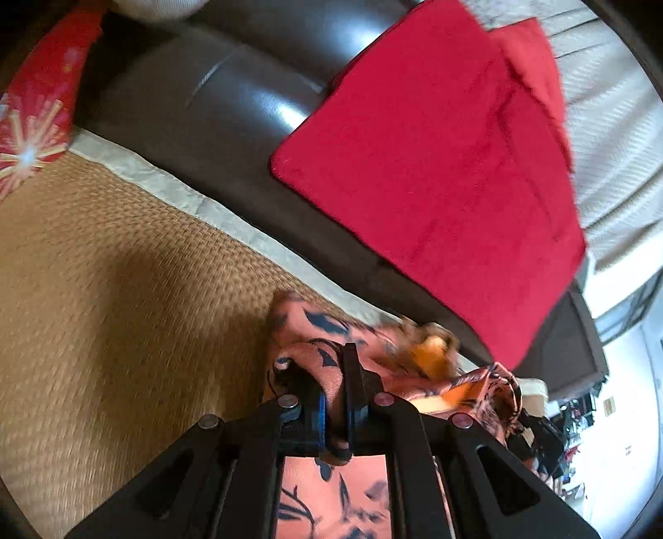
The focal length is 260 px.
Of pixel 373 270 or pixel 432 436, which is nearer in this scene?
pixel 432 436

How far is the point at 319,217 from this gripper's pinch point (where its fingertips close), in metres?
0.237

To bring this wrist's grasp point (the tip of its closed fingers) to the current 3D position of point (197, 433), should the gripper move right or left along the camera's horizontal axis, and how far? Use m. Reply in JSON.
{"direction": "left", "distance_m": 0.040}

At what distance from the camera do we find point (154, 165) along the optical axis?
0.776 feet

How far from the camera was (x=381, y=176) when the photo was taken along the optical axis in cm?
32.2

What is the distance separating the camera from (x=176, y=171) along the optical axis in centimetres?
25.1

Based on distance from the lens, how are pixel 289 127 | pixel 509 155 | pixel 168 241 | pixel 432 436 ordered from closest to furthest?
1. pixel 432 436
2. pixel 168 241
3. pixel 289 127
4. pixel 509 155

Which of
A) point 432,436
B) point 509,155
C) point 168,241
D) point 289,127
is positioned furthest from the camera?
point 509,155

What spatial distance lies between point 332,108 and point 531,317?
74.1cm

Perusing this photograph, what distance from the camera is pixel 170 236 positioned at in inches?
7.47

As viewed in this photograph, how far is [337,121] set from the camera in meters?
0.274

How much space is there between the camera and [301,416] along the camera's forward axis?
2.94 inches

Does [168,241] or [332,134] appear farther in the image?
[332,134]

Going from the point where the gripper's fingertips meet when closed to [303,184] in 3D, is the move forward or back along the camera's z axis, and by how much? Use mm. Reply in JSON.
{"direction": "forward", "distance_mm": 168}

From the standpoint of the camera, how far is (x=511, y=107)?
0.302 metres

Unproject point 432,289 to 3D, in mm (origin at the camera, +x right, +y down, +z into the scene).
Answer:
(185, 13, 436)

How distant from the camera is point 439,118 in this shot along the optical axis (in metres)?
0.303

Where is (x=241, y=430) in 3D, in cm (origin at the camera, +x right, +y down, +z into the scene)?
(-2.7, 4.5, 6.4)

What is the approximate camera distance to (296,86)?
0.243 metres

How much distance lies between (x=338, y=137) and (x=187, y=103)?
0.637 feet

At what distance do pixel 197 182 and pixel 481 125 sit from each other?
1.477 feet

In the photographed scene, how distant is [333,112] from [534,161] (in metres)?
0.440

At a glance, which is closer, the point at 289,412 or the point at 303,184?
the point at 289,412

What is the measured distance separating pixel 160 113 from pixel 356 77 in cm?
25.2

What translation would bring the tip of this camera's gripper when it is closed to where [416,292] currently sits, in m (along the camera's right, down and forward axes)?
(0.155, -0.017, 0.310)

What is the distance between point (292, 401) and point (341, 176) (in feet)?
0.952

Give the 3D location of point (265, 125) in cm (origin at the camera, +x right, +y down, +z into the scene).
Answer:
(-7.5, -18.4, 25.2)
